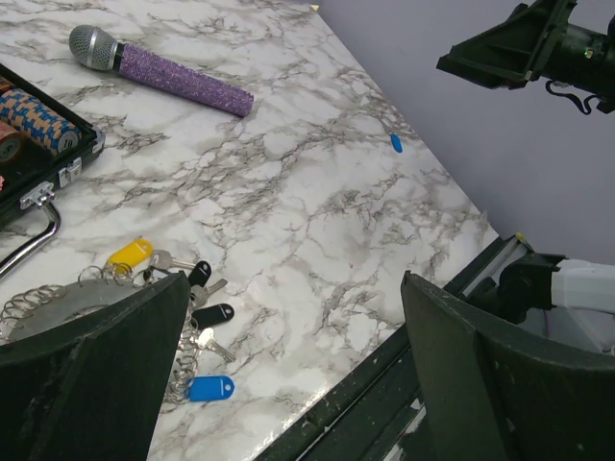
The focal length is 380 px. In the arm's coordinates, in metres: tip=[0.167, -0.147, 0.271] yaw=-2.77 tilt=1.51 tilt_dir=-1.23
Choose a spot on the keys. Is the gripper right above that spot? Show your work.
Keys: at (207, 312)
Going straight down, the gripper lands at: (164, 406)
Error right in the image ≈ 0.023 m
Error up in the image ≈ 0.094 m
Image right, in the arm's axes = (cos(yaw), sin(yaw)) = (cos(-2.77), sin(-2.77)) = (-0.932, -0.363)
Image up, in the arm's axes = (-sin(yaw), cos(yaw)) = (0.363, -0.932)
Move = error right × image right + error up × image up = 0.023 × (-0.932, -0.363) + 0.094 × (0.363, -0.932) = (0.013, -0.096) m
New position = tip + move = (0.167, -0.147) + (0.013, -0.096) = (0.180, -0.243) m
Distance to move = √(0.013² + (-0.096)²) = 0.097 m
Lined up (within 0.02 m)? 0.097 ≥ 0.02, so no
